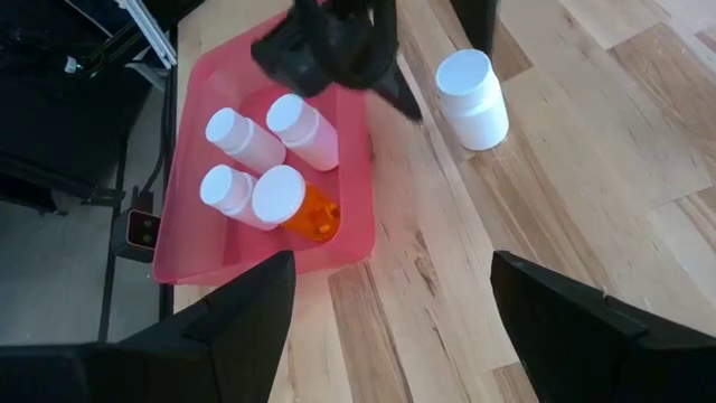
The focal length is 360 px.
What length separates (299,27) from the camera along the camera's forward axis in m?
0.164

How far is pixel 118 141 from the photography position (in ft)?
7.762

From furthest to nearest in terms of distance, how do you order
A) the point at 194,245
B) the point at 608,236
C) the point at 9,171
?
1. the point at 9,171
2. the point at 194,245
3. the point at 608,236

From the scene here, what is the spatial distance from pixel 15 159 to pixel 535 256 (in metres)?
2.572

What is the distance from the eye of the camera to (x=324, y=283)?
302mm

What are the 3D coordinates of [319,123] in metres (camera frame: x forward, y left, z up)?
(0.303, 0.037, 0.066)

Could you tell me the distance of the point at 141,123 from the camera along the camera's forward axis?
2424mm

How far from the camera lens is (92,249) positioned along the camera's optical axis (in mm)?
2154

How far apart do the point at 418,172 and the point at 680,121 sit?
172mm

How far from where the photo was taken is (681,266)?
7.88 inches

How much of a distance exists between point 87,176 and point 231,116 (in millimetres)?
2446

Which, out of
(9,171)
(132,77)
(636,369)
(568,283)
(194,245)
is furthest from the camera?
(132,77)

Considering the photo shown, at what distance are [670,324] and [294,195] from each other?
0.742 ft

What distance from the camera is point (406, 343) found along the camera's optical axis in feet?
0.835

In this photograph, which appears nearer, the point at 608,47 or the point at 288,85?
the point at 288,85

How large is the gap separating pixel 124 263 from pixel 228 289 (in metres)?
2.251

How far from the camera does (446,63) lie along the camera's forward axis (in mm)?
237

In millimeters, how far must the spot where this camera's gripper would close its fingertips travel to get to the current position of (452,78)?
162

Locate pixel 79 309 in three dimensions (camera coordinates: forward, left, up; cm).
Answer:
(198.5, 157.1, -59.1)

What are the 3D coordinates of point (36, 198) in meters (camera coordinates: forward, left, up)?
(2.374, 2.166, 0.025)

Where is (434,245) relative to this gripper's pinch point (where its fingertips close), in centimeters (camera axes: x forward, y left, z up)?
(16.1, -4.2, -1.4)

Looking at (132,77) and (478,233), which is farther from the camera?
(132,77)

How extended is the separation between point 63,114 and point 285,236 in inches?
98.08

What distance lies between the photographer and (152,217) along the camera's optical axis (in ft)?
1.305

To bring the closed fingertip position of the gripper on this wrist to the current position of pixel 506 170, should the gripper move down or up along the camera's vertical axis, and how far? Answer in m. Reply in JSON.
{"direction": "up", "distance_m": 0.042}

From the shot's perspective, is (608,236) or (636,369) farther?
(608,236)

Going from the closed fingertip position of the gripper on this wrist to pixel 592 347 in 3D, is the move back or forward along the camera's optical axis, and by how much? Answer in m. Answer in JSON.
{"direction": "back", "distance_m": 0.042}
